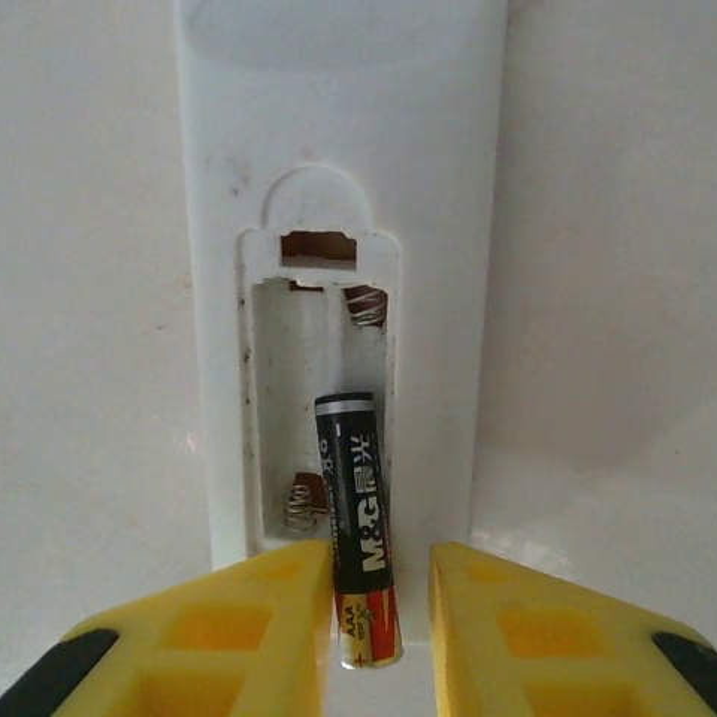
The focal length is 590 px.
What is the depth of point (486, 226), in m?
0.088
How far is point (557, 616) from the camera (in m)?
0.070
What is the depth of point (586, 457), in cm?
10.7
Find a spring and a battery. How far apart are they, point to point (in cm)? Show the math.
Spring: at (298, 511), depth ≈ 10.5 cm
Battery: at (371, 643), depth ≈ 9.5 cm
Difference in the image plane ≈ 2.3 cm
Depth difference = 10.5 - 9.5 = 1.0 cm
Total distance = √(difference in the image plane² + depth difference²) = √(2.3² + 1.0²) = 2.5 cm
